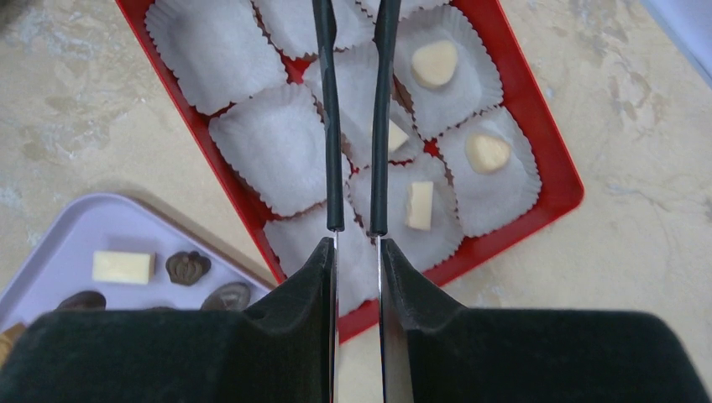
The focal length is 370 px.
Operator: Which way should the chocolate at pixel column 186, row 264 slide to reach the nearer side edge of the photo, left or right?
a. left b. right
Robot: a. left
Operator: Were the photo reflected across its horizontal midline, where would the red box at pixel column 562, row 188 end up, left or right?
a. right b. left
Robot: a. right
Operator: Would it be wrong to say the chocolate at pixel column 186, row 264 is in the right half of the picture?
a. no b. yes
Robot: b. yes
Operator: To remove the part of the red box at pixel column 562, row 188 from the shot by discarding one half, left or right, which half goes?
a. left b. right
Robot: b. right
